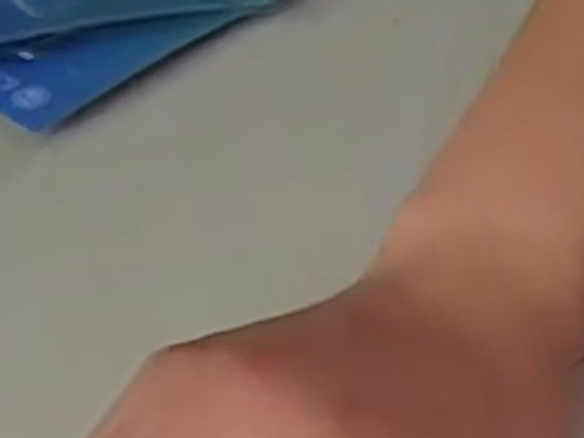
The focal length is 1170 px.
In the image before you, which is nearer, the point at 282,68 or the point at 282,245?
the point at 282,245

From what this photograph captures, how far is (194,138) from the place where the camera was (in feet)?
1.260

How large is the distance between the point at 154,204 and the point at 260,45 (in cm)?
9.0

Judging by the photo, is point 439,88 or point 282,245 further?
point 439,88

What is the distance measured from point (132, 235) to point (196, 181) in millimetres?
32

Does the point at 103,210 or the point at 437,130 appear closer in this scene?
the point at 103,210

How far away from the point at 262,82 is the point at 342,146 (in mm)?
39

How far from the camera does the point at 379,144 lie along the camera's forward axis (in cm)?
39.2

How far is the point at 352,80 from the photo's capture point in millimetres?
417

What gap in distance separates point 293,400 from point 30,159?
0.190m

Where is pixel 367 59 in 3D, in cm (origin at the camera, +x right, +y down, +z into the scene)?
(2.8, -5.8, 42.7)

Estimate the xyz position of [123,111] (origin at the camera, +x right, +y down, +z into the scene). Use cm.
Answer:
(-5.6, -3.5, 38.6)

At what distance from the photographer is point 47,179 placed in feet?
1.186

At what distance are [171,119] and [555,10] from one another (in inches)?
5.49

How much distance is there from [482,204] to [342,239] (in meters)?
0.093

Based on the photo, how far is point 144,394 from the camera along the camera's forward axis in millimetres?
223

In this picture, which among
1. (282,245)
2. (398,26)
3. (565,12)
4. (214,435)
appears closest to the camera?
(214,435)

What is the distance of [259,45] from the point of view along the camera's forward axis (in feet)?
1.380

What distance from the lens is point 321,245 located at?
0.352 meters

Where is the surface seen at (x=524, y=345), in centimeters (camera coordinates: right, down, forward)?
(4.7, 2.6, 23.6)

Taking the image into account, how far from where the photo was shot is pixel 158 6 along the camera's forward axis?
415mm

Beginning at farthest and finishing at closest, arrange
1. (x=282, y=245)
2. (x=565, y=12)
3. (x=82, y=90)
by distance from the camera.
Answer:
(x=82, y=90), (x=282, y=245), (x=565, y=12)

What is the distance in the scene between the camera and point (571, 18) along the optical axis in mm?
299
